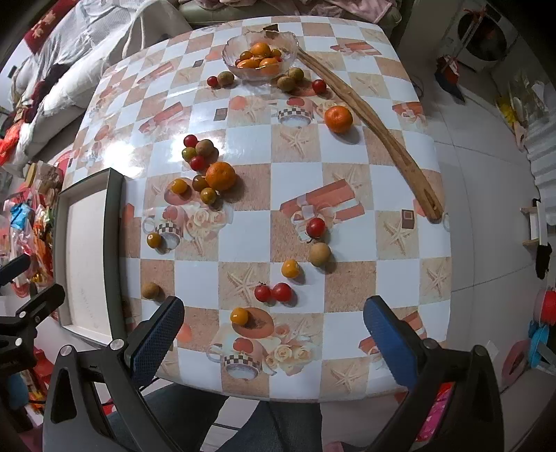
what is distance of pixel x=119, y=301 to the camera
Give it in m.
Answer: 0.266 meters from the camera.
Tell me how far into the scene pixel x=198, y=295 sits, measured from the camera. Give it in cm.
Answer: I'd say 26.4 centimeters.
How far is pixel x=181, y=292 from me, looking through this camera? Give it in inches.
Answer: Around 10.5 inches.
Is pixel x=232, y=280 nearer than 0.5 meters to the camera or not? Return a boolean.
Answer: True
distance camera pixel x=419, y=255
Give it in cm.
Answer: Roughly 23.6 centimeters from the viewpoint.
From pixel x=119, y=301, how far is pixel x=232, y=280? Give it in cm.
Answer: Estimated: 20.2 centimeters.
